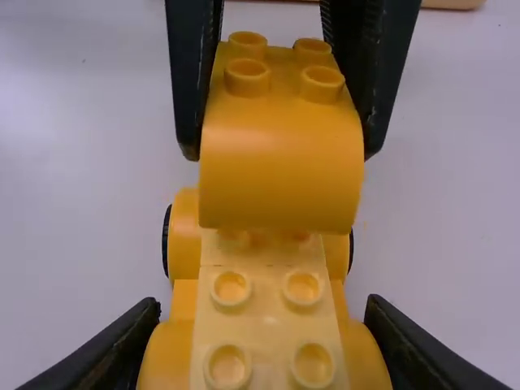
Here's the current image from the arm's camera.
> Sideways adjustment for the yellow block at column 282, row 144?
right 3 mm
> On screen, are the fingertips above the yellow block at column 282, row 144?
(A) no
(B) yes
A
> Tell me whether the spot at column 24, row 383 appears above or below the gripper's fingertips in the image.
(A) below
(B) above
A
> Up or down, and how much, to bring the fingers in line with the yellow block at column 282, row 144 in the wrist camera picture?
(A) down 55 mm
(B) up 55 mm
B
